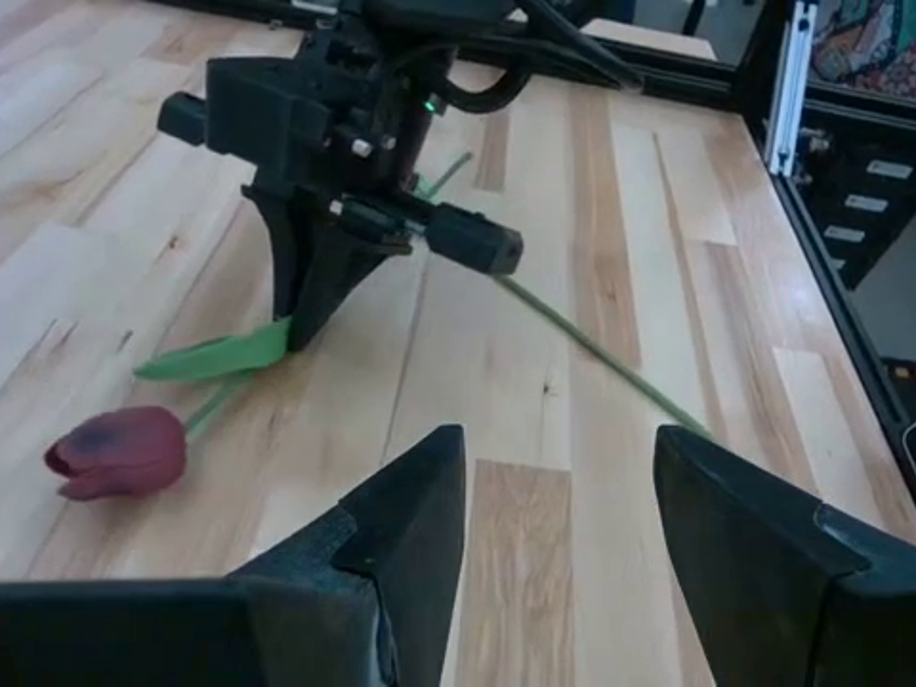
(1) How broad is the maroon tulip?
[A] 0.03 m [B] 0.12 m [C] 0.02 m [D] 0.06 m
Solution: A
